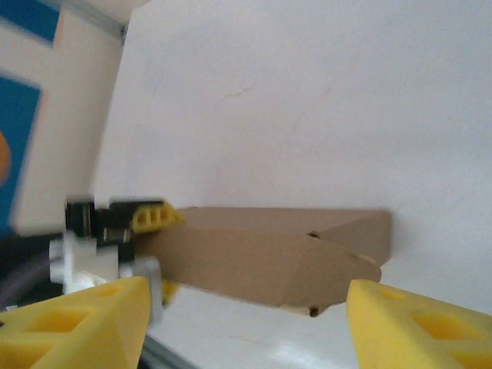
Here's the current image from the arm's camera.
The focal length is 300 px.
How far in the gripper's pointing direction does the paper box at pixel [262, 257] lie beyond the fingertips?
Around 6.9cm to go.
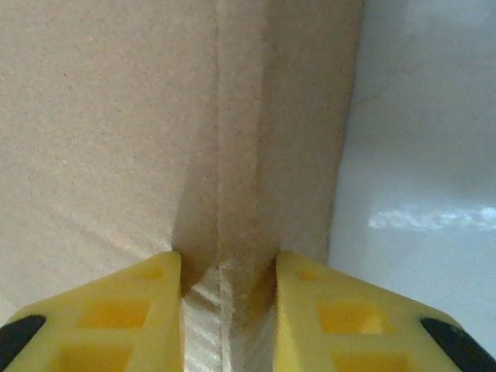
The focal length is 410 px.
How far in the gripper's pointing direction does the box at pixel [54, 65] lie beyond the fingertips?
Around 3.0cm to go.
